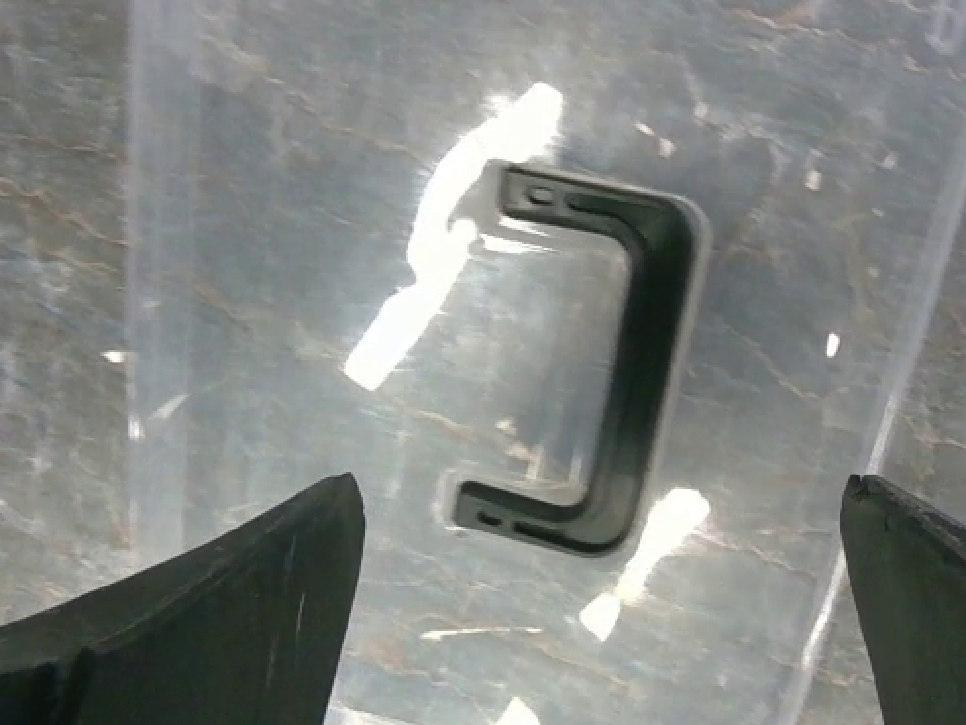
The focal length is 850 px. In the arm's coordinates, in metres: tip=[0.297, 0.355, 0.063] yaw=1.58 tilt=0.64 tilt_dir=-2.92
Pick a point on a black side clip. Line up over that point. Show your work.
Black side clip: pixel (644, 219)
Where the gripper would land: (635, 412)
Gap right in the image ≈ 0.001 m
Gap up in the image ≈ 0.045 m
Image right, in the arm's axes = (cos(yaw), sin(yaw)) = (cos(1.58), sin(1.58)) = (-0.009, 1.000)
Image up, in the arm's axes = (-sin(yaw), cos(yaw)) = (-1.000, -0.009)
Move = gap right * image right + gap up * image up = 0.001 * (-0.009, 1.000) + 0.045 * (-1.000, -0.009) = (-0.045, 0.001) m
New position = tip + move = (0.297, 0.355) + (-0.045, 0.001) = (0.252, 0.356) m
Distance to move = sqrt((-0.045)^2 + 0.001^2) = 0.045 m
Already lined up (within 0.02 m)? 0.045 >= 0.02, so no
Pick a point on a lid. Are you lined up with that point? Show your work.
Lid: pixel (546, 197)
Where the gripper would land: (635, 412)
Gap right in the image ≈ -0.021 m
Gap up in the image ≈ 0.049 m
Image right, in the arm's axes = (cos(yaw), sin(yaw)) = (cos(1.58), sin(1.58)) = (-0.009, 1.000)
Image up, in the arm's axes = (-sin(yaw), cos(yaw)) = (-1.000, -0.009)
Move = gap right * image right + gap up * image up = -0.021 * (-0.009, 1.000) + 0.049 * (-1.000, -0.009) = (-0.049, -0.021) m
New position = tip + move = (0.297, 0.355) + (-0.049, -0.021) = (0.248, 0.334) m
Distance to move = sqrt((-0.049)^2 + (-0.021)^2) = 0.053 m
Lined up (within 0.02 m)? 0.053 >= 0.02, so no
